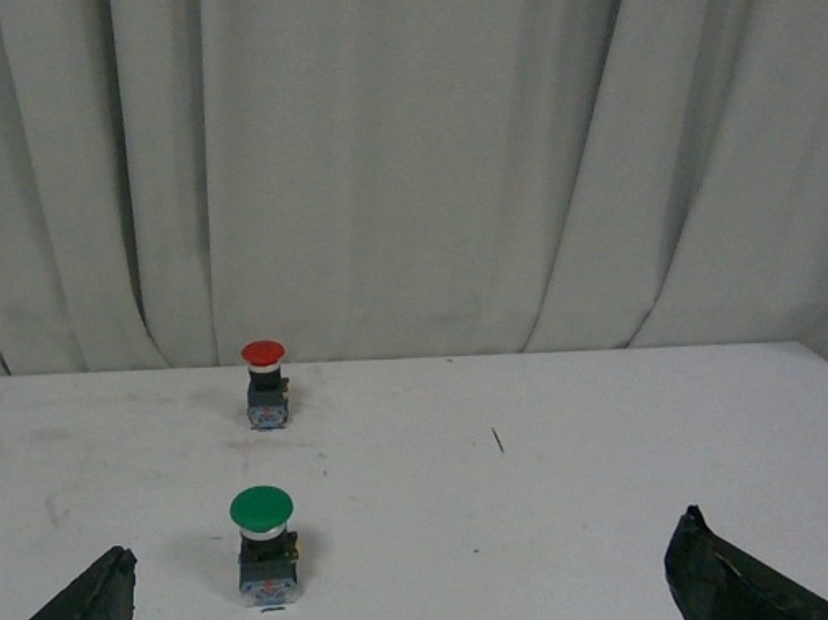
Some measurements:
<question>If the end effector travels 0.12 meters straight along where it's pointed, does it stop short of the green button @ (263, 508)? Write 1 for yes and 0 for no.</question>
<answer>1</answer>
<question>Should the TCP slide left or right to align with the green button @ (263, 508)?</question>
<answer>Looks like left.</answer>
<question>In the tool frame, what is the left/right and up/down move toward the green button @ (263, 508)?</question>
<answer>You'd move 0.045 meters to the left and 0.181 meters down.</answer>
